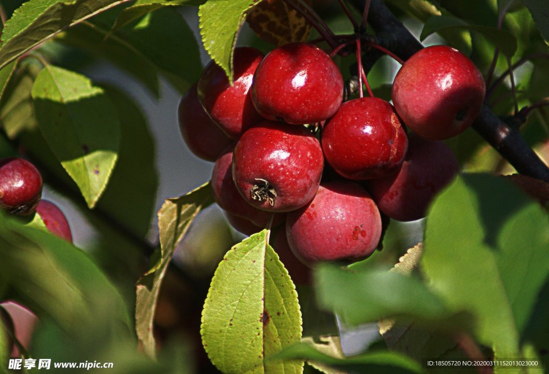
### Camera-wise, the green leaf located at [168, 242] or the cluster of apples located at [327, 144], which is closer? Tell me briefly.
Going with the cluster of apples.

### Width of the brown spotted leaf located at [251, 310] please. Tell me briefly.
roughly 38 millimetres

### Exceeds 60 millimetres in width: the dark red apple located at [438, 93]?
Nope.

